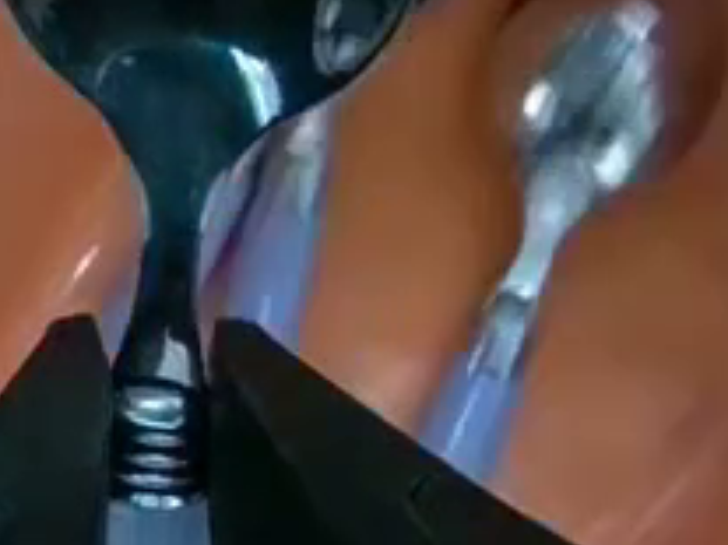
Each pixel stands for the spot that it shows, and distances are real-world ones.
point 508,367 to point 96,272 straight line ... 7 cm
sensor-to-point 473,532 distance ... 7 cm
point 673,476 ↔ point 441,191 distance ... 6 cm
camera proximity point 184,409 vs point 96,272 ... Point 184,409
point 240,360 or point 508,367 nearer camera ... Point 240,360
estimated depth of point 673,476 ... 21 cm
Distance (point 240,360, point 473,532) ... 3 cm
